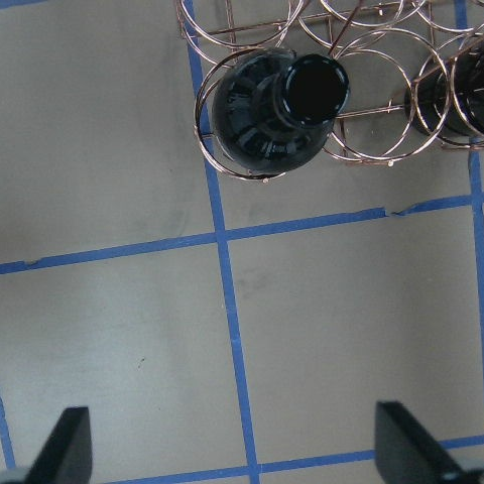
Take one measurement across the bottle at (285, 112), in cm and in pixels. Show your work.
Actual span ≈ 6.8 cm
Endpoints: (221, 80), (328, 134)
Span in the image = √((328 − 221)² + (134 − 80)²) = 120 px
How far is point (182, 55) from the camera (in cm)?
41.8
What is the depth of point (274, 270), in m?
0.442
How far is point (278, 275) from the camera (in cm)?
44.2
